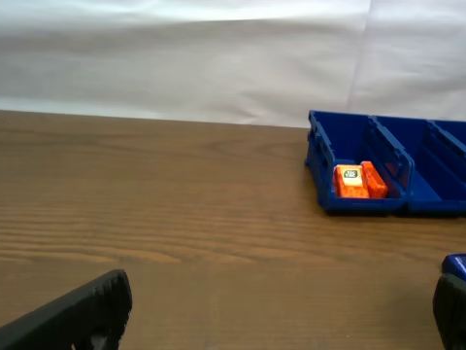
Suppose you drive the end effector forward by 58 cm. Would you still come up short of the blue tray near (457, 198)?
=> No.
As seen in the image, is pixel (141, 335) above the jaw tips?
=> No.
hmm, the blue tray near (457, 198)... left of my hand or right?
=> Right.
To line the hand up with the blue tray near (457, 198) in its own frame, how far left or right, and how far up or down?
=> Right 22.3 cm / down 14.0 cm.
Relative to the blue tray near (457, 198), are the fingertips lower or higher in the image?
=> Lower.
